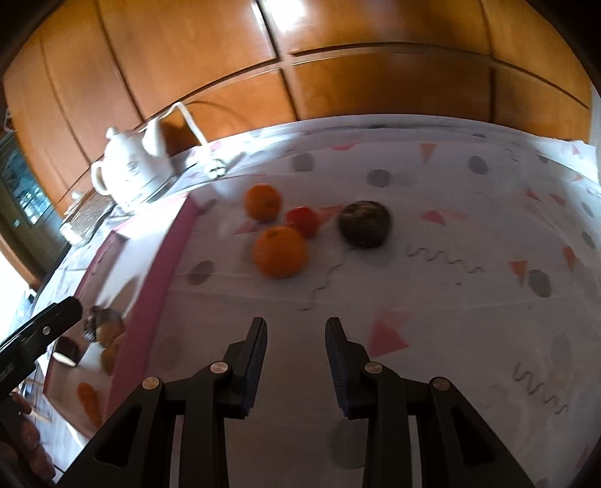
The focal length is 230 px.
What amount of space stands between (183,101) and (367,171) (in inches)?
16.83

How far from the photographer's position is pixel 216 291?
186 mm

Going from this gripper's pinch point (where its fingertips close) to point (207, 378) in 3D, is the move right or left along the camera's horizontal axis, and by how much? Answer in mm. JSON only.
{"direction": "left", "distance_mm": 31}

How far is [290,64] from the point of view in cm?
29.9

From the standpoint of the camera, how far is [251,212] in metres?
0.219

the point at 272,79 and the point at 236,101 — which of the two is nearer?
the point at 272,79

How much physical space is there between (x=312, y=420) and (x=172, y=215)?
0.976 ft

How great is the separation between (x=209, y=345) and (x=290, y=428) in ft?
0.273

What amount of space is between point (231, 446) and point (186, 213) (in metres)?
0.247

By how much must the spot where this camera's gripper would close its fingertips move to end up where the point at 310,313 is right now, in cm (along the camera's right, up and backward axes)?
(0.9, 0.1, -2.5)

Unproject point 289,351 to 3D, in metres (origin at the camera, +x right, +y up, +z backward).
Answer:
(-0.004, -0.057, -0.139)

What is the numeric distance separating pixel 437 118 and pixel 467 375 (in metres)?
0.396

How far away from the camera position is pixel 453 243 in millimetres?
160

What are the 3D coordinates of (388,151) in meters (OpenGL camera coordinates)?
(0.113, 0.134, -0.241)

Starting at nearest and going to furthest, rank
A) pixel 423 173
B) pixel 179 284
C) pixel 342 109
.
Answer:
pixel 179 284 → pixel 423 173 → pixel 342 109

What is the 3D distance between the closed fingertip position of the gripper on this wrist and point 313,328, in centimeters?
2.1

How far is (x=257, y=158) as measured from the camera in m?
0.359

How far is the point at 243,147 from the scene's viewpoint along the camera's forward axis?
1.332ft

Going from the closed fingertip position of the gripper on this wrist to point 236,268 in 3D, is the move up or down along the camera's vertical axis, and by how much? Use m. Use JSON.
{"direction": "up", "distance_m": 0.031}

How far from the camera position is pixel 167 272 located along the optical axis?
8.10 inches

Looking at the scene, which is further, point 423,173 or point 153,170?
point 153,170

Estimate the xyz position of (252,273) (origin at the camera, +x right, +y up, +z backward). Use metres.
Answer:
(-0.035, -0.010, -0.189)

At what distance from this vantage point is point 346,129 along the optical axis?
349 millimetres

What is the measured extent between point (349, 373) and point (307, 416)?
60mm

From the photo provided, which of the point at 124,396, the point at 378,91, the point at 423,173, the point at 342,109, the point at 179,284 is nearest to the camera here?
the point at 124,396

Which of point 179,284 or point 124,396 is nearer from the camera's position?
point 124,396

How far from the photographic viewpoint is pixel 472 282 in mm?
133
